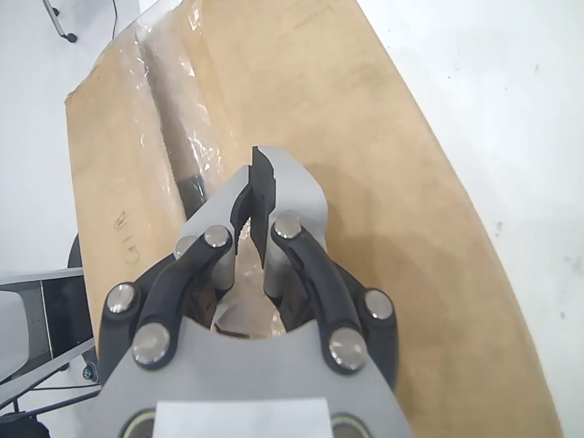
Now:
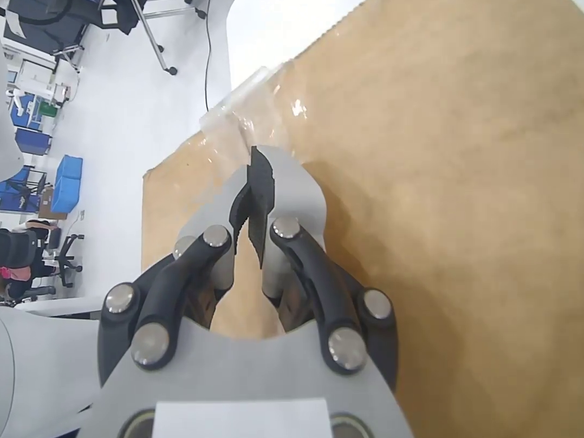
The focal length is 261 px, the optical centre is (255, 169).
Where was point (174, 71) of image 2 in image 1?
[73, 38]
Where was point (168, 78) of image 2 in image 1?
[65, 46]
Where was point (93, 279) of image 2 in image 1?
out of view
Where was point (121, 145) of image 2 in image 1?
[9, 124]
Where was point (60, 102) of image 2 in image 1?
out of view
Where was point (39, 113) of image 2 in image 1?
out of view
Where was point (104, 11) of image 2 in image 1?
out of view
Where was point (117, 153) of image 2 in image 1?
[4, 134]
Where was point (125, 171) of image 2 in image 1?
[17, 154]
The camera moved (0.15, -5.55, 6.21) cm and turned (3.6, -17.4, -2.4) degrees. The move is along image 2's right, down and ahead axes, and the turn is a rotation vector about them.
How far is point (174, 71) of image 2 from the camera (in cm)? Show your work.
In image 1: (73, 38)
Lens distortion: small
Without the rotation = (73, 38) rotated by (-3.6, 17.4, 2.4) degrees = (180, 69)
Parallax in x = 180 − 174 = 6 px, too small to triangulate
Depth by eye ≈ 181.0 cm
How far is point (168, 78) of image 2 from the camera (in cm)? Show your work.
In image 1: (65, 46)
Lens distortion: too large to triangulate
Depth by eye ≈ 189.1 cm
